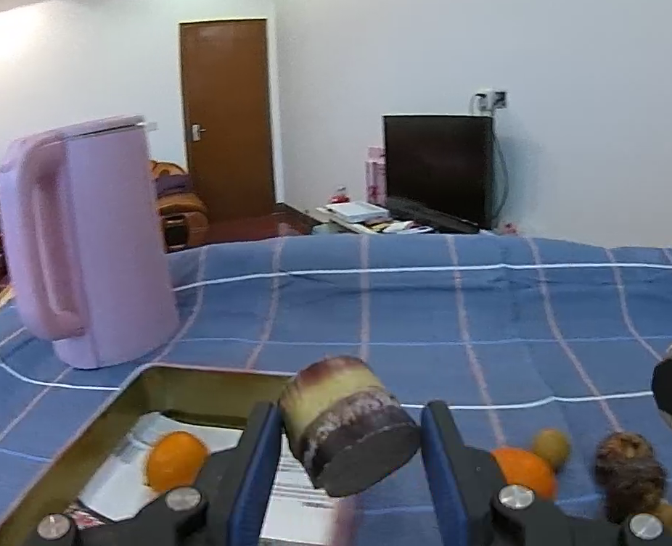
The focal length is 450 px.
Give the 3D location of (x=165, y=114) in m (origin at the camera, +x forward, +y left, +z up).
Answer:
(3.811, 1.621, 1.523)

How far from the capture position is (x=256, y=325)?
0.417 m

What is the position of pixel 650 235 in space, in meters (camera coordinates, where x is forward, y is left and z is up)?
(1.098, -0.950, 0.131)

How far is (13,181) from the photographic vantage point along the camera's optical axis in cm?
24.8

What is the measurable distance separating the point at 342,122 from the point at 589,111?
1.991 m

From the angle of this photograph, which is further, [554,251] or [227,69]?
[227,69]

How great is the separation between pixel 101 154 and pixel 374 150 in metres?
2.215

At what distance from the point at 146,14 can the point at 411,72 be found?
115.70 inches

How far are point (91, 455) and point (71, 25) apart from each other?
14.767 feet

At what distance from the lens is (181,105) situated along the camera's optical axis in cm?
386.8

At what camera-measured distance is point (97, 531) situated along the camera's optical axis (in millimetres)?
67

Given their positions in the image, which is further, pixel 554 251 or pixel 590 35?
pixel 590 35

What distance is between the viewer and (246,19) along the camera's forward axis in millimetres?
3880

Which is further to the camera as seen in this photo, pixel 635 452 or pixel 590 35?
pixel 590 35

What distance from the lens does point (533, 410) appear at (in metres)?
0.272

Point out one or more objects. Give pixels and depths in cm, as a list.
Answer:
- pink kettle (92,246): 32.9 cm
- open pink tin (218,375): 26.3 cm

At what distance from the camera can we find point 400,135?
2.056 m

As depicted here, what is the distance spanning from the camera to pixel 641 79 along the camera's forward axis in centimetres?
100.3
